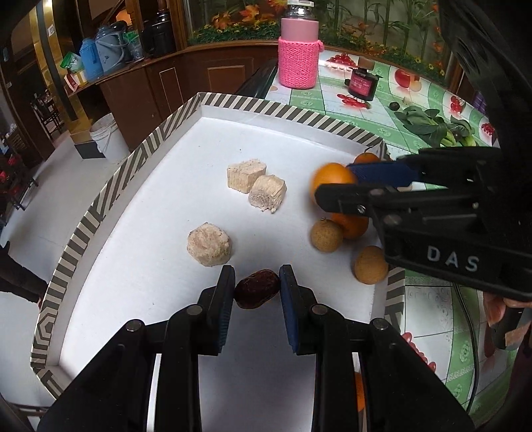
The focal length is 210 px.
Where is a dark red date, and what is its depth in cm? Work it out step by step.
Position in the image: (256, 288)
Endpoints: (249, 275), (264, 303)
Apparent size = √((264 − 249)² + (303 − 275)²) = 32 px
Actual size ≈ 1.8 cm
Distance = focal length × actual size ÷ apparent size = 210 × 1.8 ÷ 32 = 11.8 cm
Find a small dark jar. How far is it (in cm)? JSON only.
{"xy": [361, 87], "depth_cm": 30.0}
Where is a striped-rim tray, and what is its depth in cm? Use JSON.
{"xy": [110, 196], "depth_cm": 12.9}
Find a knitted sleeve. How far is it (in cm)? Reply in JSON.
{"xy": [298, 55], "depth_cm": 26.7}
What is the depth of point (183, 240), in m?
0.146
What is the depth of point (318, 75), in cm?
38.8
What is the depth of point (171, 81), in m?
0.976
